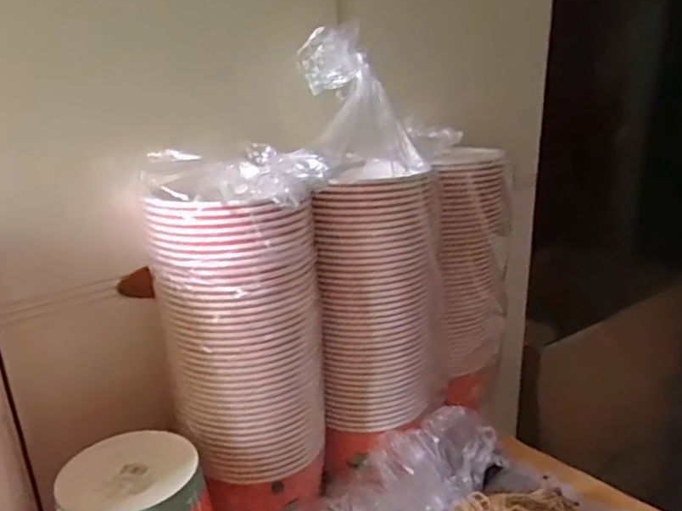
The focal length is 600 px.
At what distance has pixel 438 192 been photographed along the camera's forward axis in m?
0.702

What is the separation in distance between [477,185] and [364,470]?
0.386 metres

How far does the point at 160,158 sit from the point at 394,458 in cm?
42.7

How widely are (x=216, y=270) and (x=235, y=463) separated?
0.711 ft

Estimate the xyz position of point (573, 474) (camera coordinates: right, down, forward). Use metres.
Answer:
(0.338, 0.320, 0.861)

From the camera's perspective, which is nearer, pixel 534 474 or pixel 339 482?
pixel 339 482

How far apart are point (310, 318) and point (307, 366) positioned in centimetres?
5.4

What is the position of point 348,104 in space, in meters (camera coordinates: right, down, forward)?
(0.008, -0.170, 0.691)

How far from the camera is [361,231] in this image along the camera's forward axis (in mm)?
657

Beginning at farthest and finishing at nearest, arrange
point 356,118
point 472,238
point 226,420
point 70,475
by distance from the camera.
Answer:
1. point 472,238
2. point 356,118
3. point 226,420
4. point 70,475

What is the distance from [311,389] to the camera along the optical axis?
652 mm

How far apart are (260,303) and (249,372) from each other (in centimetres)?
7.5

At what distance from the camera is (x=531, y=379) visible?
1329 millimetres

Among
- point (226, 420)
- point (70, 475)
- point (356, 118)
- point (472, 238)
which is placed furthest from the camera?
point (472, 238)

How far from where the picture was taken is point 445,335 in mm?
774

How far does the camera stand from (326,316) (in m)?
0.683

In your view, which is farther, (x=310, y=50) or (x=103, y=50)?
(x=103, y=50)

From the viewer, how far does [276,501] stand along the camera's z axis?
66.3 cm

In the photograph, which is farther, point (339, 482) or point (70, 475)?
point (339, 482)

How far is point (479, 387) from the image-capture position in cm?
84.9

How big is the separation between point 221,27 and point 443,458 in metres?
0.622

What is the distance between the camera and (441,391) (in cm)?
77.9

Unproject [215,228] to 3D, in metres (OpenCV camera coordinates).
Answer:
(-0.114, -0.024, 0.543)
